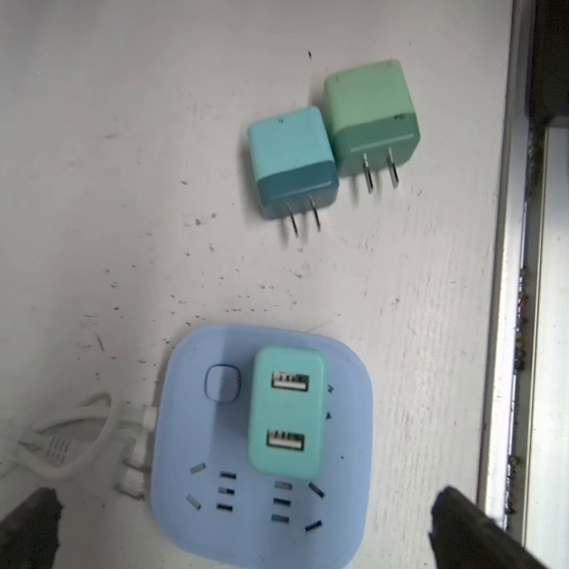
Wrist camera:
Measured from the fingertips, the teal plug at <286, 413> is 3.9 centimetres away.
